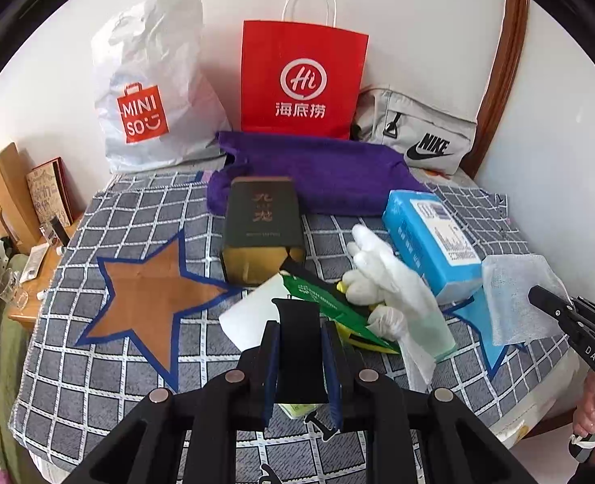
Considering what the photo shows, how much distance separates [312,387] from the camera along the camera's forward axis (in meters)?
0.099

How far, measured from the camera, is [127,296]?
0.227 metres

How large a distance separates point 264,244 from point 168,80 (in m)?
0.304

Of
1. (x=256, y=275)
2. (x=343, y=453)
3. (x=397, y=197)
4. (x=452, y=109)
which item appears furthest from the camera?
(x=452, y=109)

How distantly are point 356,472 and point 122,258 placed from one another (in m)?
0.343

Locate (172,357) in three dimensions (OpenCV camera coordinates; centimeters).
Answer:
(-11.7, 10.4, 19.2)

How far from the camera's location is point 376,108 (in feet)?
1.535

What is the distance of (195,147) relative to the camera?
1.314ft

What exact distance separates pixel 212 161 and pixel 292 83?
0.695 ft

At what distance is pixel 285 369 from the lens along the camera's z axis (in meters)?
0.102

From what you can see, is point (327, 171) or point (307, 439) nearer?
point (307, 439)

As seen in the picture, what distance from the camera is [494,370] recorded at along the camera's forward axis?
202 mm

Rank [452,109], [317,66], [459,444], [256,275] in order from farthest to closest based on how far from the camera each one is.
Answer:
[452,109] → [317,66] → [256,275] → [459,444]

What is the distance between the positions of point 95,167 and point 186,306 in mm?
601

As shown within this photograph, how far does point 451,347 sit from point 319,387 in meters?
0.192

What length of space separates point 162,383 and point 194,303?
9.0 centimetres

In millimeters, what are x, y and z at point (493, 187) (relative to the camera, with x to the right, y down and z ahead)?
(634, -196, 612)

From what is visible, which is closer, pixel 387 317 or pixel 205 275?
pixel 387 317

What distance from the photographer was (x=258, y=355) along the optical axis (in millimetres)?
84

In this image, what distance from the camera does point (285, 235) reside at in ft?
0.762

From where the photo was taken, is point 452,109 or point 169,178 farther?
point 452,109

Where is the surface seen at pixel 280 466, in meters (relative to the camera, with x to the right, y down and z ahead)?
(-0.015, 0.176, 0.138)

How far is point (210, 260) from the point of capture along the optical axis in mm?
274
